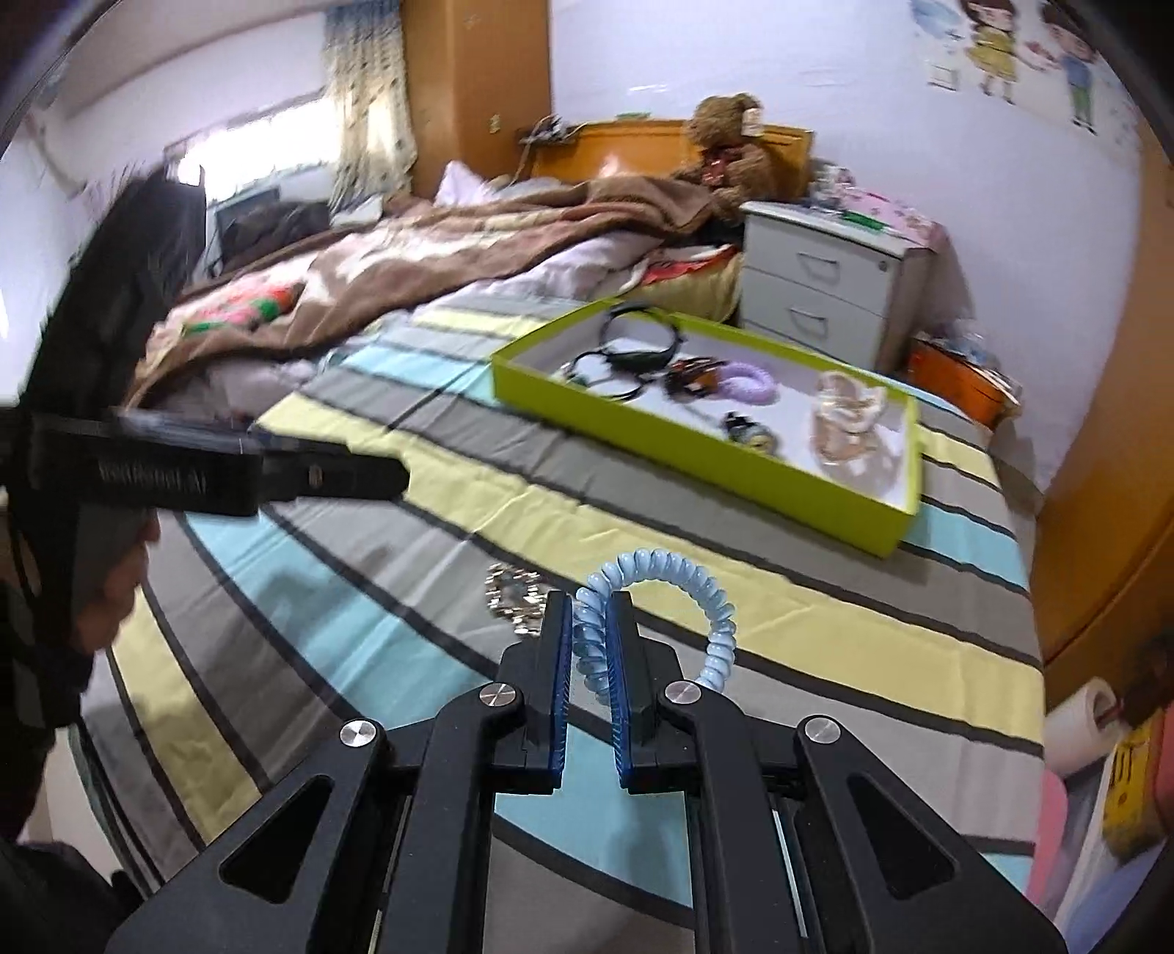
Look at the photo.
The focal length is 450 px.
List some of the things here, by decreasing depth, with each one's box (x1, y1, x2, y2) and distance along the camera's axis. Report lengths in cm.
1. brown teddy bear: [673, 93, 777, 222], 90.1 cm
2. white drawer cabinet: [741, 203, 933, 373], 77.8 cm
3. brown blanket: [128, 176, 711, 406], 75.2 cm
4. purple spiral hair tie: [717, 362, 777, 404], 32.7 cm
5. beige fabric scrunchie: [812, 371, 887, 465], 23.8 cm
6. green shallow box: [492, 301, 922, 556], 19.0 cm

